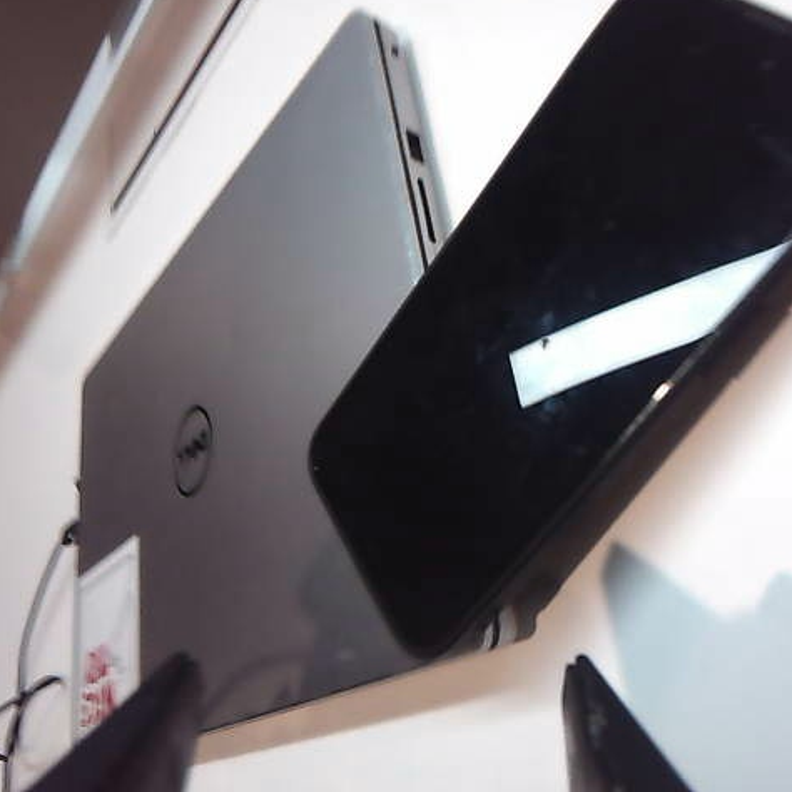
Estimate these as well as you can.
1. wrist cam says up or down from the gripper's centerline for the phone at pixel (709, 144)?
Up.
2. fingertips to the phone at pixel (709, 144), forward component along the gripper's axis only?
10.2 centimeters.
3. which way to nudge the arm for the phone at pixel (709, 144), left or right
Right.
